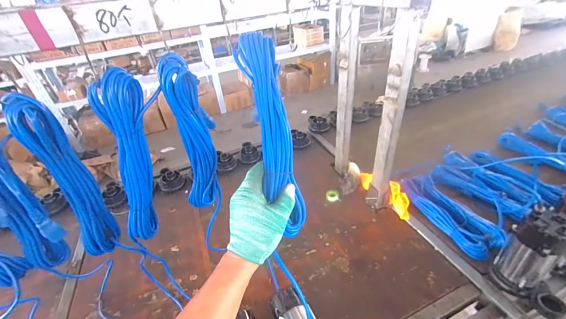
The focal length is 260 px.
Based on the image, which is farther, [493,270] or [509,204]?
[509,204]

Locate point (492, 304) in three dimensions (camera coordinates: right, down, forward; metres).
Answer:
(0.567, 0.392, 0.707)

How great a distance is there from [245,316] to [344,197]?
0.583 metres

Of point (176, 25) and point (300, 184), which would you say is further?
point (300, 184)

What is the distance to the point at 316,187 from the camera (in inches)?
44.56

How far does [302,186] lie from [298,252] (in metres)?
0.315

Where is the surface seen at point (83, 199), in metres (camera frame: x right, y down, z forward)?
(-0.397, 0.080, 0.520)

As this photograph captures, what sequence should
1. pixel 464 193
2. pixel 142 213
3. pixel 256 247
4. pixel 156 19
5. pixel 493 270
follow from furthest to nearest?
pixel 464 193 > pixel 493 270 > pixel 142 213 > pixel 156 19 > pixel 256 247

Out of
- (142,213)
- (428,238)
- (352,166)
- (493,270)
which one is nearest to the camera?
(142,213)

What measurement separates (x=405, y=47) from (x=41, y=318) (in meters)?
1.297

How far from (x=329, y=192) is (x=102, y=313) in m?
0.864

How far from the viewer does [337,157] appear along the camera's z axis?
3.847 feet

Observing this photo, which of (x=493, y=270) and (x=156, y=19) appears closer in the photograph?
(x=156, y=19)

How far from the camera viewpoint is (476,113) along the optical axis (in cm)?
153.1

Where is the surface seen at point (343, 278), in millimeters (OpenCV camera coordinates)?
(186, 365, 801)

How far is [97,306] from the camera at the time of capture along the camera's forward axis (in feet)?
2.639

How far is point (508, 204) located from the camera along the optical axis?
2.923 ft

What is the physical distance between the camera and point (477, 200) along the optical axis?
94.5 centimetres

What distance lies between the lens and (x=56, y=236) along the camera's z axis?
16.94 inches

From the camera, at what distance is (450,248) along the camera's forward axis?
825mm

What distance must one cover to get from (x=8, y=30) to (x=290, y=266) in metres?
0.831

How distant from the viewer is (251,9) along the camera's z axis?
0.491m

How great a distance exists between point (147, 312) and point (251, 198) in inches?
25.86
